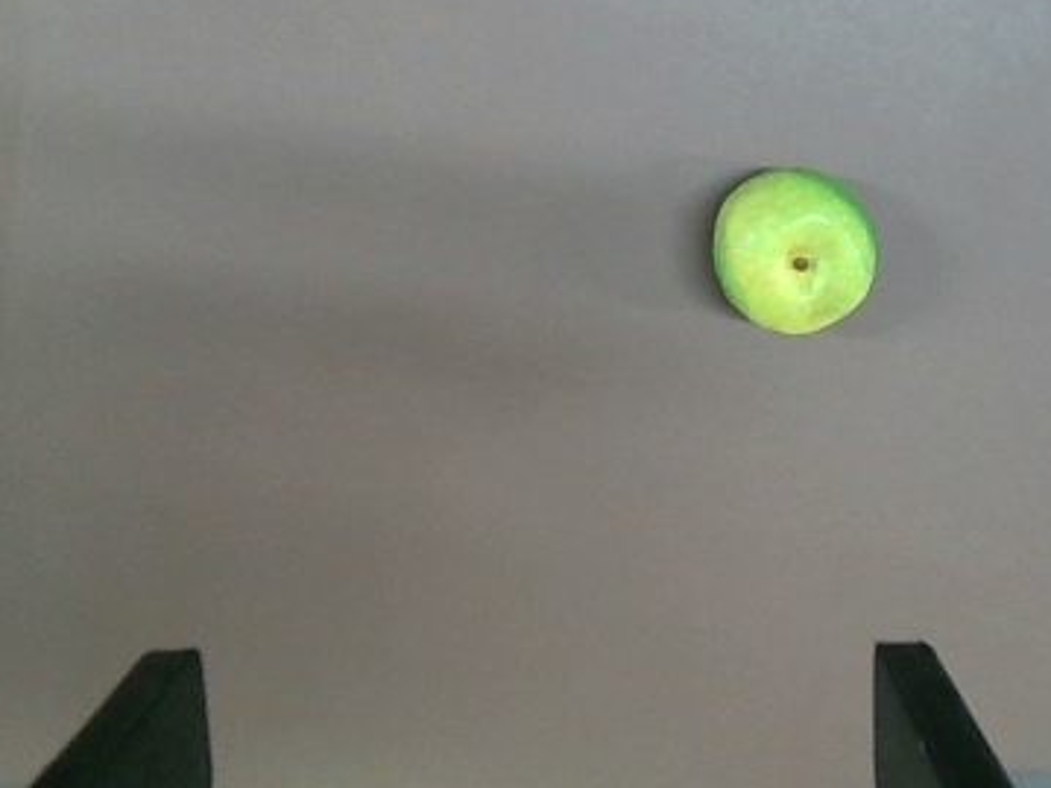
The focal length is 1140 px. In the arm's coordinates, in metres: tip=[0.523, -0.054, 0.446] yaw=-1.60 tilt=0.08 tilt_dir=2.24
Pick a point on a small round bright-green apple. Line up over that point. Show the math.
Small round bright-green apple: at (794, 241)
Going straight down, the gripper lands at: (642, 222)
Gap right in the image ≈ 0.075 m
Gap up in the image ≈ 0.000 m
Image right, in the arm's axes = (cos(yaw), sin(yaw)) = (cos(-1.60), sin(-1.60)) = (-0.029, -1.000)
Image up, in the arm's axes = (-sin(yaw), cos(yaw)) = (1.000, -0.029)
Move = gap right * image right + gap up * image up = 0.075 * (-0.029, -1.000) + 0.000 * (1.000, -0.029) = (-0.002, -0.075) m
Goal = tip + move = (0.523, -0.054) + (-0.002, -0.075) = (0.521, -0.129) m
Length of the move = sqrt((-0.002)^2 + (-0.075)^2) = 0.075 m
Lined up already (within 0.02 m)? 0.075 >= 0.02, so no
